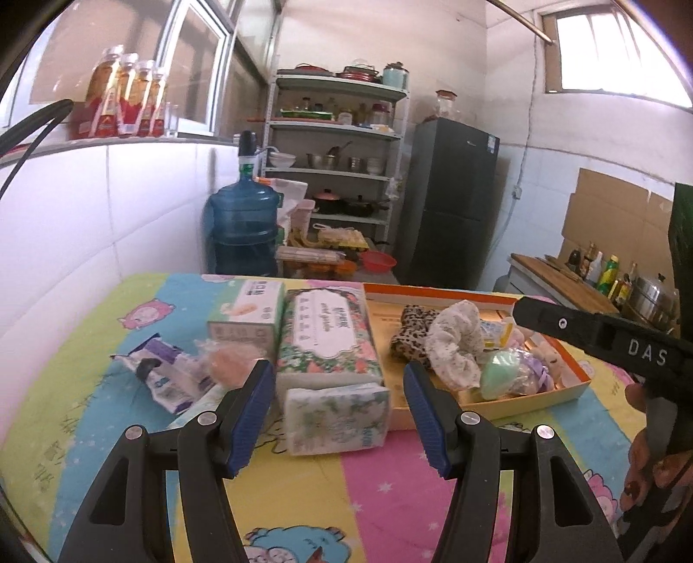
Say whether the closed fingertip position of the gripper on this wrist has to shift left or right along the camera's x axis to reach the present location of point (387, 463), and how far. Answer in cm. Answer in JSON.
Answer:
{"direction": "right", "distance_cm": 3.8}

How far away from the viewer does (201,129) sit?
82.9cm

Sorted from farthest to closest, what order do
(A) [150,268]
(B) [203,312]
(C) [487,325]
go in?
(A) [150,268] > (B) [203,312] > (C) [487,325]

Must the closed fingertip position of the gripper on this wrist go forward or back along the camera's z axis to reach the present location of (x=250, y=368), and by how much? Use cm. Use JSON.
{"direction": "forward", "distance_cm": 6.0}

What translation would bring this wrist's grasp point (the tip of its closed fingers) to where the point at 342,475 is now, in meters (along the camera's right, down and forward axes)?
(0.001, 0.103, 0.041)

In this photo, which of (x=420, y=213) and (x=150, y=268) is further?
(x=420, y=213)

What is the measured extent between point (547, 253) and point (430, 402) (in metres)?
1.93

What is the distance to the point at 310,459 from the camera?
0.18 metres

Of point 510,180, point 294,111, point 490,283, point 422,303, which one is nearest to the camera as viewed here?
point 422,303

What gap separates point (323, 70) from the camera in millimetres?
1438

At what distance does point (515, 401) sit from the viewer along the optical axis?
208mm

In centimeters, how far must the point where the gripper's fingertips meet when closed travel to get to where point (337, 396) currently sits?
5.8

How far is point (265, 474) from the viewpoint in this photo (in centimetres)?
16.4

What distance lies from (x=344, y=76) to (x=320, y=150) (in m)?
0.67

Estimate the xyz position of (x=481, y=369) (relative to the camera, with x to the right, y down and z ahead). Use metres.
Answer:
(0.149, 0.078, 0.251)

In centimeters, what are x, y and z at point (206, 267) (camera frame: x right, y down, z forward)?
(-51.2, -11.0, 91.8)

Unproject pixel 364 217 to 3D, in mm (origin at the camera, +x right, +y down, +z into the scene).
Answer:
(175, -618, 2022)

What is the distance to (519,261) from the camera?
1075mm

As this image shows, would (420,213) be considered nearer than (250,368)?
No

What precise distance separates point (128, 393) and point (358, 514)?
0.24 metres

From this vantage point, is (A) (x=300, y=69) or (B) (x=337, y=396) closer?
(B) (x=337, y=396)

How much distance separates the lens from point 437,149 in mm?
1598

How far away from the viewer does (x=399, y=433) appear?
211 mm

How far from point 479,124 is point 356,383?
279.0 cm

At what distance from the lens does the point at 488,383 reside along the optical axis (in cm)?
23.8

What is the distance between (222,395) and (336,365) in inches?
3.87

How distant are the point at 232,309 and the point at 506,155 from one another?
7.860ft
